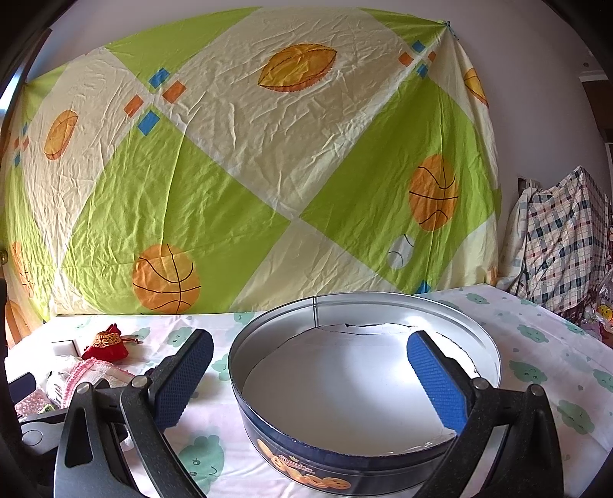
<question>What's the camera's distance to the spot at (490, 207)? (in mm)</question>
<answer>416</answer>
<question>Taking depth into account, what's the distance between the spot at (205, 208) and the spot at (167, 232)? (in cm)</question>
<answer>8.3</answer>
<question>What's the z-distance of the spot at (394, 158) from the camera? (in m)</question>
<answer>0.409</answer>
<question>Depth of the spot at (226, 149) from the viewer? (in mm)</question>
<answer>336</answer>
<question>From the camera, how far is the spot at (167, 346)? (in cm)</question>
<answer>31.5</answer>
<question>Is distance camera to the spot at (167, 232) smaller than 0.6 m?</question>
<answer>yes</answer>
